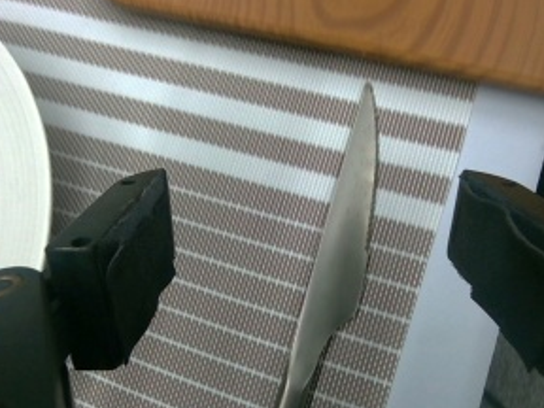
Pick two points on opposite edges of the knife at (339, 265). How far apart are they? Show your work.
Real span ≈ 2.0 cm
Edges: (315, 259), (365, 273)
Span in pixels = √((365 − 315)² + (273 − 259)²) = 52 px
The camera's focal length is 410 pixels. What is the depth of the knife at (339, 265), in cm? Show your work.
Distance from the camera = focal length × real span / span in pixels = 410 × 2.0 / 52 = 15.8 cm
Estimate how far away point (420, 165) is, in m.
0.165
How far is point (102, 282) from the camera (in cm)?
7.0
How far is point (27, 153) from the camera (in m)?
0.156
